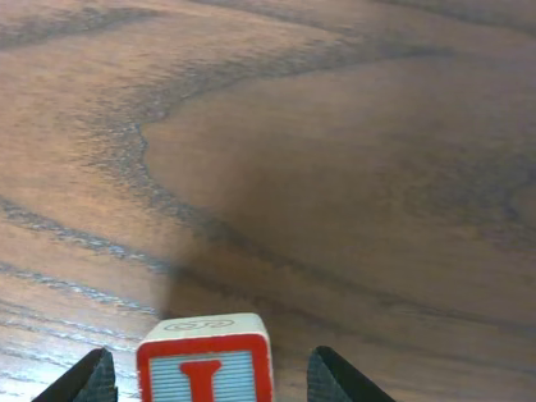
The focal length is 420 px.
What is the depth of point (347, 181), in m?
0.121
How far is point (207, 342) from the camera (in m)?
0.083
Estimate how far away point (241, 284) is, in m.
0.122
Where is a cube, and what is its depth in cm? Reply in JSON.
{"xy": [204, 353], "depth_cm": 8.3}
